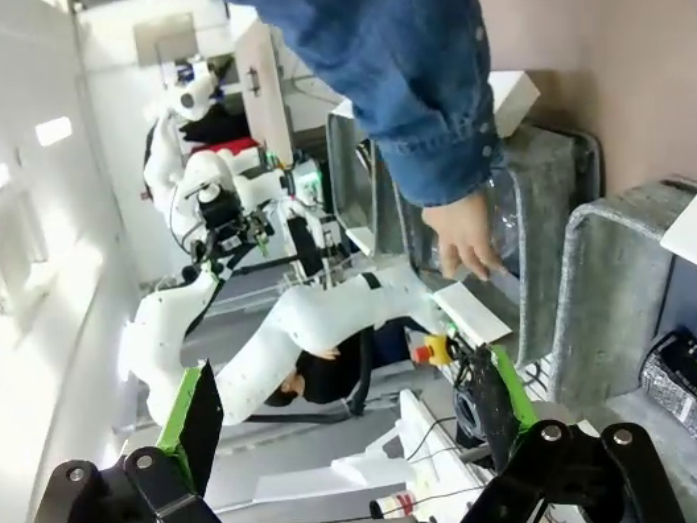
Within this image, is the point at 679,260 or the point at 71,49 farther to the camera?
the point at 71,49

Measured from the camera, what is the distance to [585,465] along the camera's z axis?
0.092 meters

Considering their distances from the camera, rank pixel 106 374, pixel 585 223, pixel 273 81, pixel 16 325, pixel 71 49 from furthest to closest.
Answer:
pixel 71 49, pixel 106 374, pixel 16 325, pixel 273 81, pixel 585 223

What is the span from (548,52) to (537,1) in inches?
2.03

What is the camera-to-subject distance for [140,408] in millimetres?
3754

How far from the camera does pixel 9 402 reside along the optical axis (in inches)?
84.11

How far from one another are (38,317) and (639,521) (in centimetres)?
353.9

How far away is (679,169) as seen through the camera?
308 millimetres

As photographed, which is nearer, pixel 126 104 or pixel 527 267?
pixel 527 267

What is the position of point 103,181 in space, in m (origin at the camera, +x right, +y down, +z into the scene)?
(-2.957, -0.965, 5.248)

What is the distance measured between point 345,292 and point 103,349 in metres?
3.757

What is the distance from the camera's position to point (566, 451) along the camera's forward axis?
0.305ft

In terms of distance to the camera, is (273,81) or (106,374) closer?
(273,81)

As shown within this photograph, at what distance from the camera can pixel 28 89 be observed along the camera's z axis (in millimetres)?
3311

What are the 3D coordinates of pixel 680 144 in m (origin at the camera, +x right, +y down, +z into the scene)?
(0.255, -0.087, 0.298)

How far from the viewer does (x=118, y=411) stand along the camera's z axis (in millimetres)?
3666

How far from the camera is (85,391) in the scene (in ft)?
10.608

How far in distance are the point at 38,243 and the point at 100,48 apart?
3.213m

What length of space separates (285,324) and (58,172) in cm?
396.0

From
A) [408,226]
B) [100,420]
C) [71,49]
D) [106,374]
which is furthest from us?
[71,49]

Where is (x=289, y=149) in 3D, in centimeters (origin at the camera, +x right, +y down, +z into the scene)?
(-24.7, -47.2, 198.9)

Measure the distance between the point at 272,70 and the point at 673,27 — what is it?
1.809 metres

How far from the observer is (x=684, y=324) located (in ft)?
1.075
